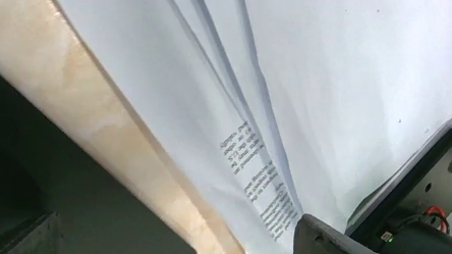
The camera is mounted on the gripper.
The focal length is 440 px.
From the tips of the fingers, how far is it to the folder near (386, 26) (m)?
0.161 meters
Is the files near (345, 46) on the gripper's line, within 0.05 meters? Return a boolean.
false
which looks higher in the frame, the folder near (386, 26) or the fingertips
the folder near (386, 26)
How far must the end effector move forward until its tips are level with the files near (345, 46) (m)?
0.101 meters
